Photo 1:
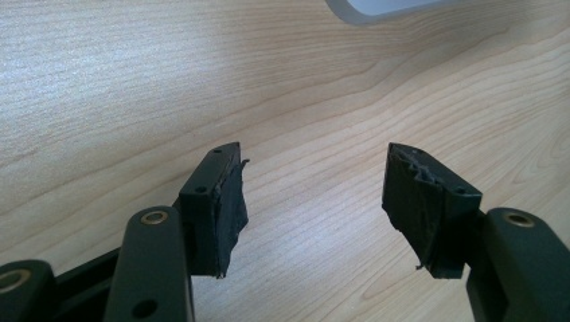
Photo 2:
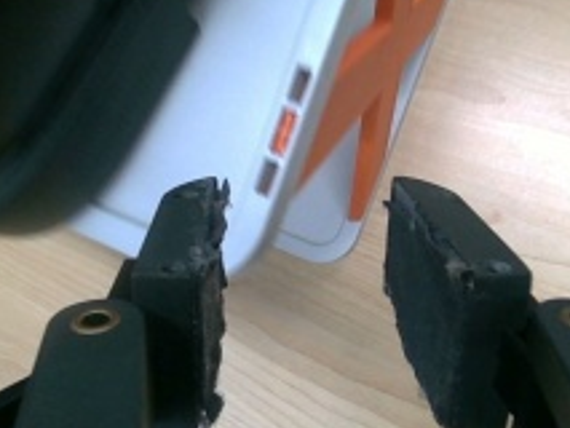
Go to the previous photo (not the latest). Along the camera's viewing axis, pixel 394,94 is 0.175 metres out.
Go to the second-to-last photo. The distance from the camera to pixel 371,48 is 0.164 metres.
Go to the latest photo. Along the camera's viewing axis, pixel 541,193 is 0.298 metres out.
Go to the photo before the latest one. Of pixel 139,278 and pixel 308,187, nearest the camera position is pixel 139,278.
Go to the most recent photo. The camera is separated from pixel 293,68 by 0.157 metres.
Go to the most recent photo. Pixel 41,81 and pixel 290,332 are 0.226 metres apart.
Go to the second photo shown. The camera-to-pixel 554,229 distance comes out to 0.296 metres.
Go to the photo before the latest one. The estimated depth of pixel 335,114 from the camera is 0.154 metres.
